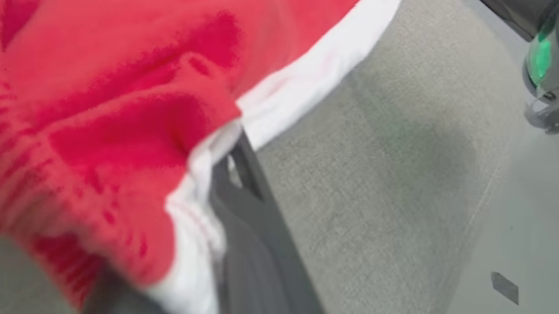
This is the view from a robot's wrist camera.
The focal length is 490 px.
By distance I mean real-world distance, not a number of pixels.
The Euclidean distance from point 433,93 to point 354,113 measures 3.6 in.
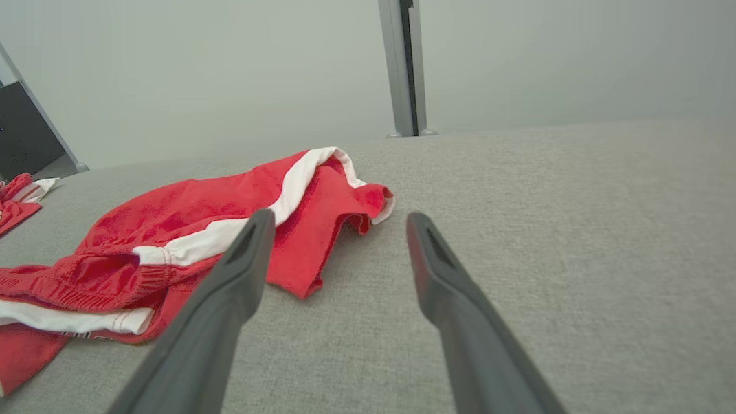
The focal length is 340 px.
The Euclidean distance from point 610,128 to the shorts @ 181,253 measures 15.8 in.
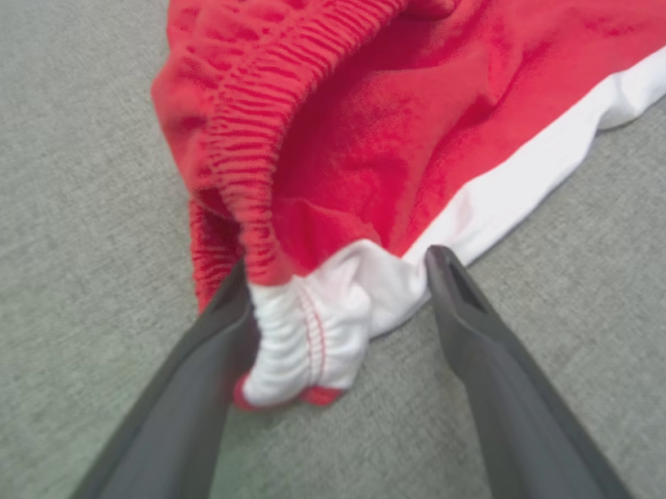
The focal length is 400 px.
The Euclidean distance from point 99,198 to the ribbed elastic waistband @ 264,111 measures 2.8 in.
